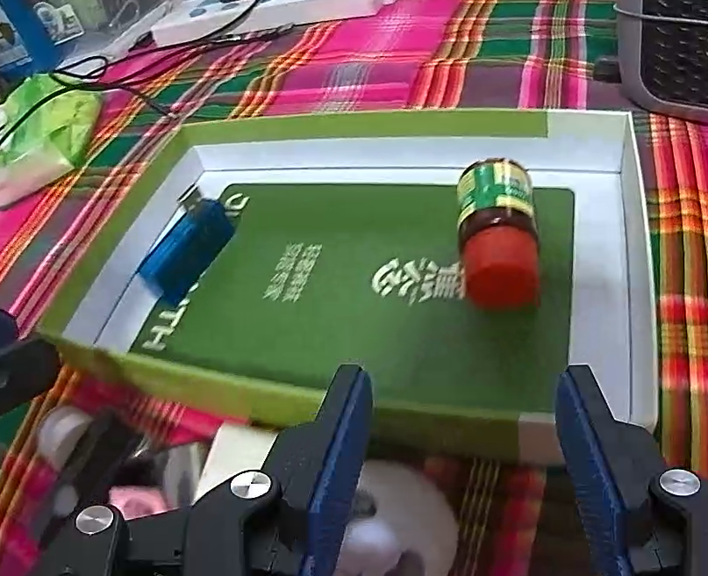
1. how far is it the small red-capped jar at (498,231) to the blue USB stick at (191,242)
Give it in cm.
~14.1 centimeters
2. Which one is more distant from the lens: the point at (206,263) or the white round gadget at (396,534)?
the point at (206,263)
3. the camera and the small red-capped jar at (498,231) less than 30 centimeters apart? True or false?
true
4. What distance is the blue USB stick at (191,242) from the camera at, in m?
~0.244 meters
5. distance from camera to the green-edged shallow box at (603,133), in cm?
~21.2 centimeters
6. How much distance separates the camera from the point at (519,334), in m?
~0.188 meters
